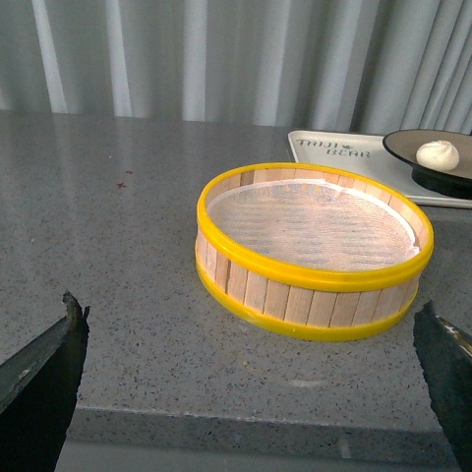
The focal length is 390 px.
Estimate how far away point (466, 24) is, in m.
0.669
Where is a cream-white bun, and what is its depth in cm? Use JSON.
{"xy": [436, 154], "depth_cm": 54.4}
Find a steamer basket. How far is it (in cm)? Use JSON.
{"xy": [289, 299], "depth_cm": 30.0}
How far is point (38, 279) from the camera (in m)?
0.365
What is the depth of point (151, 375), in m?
0.281
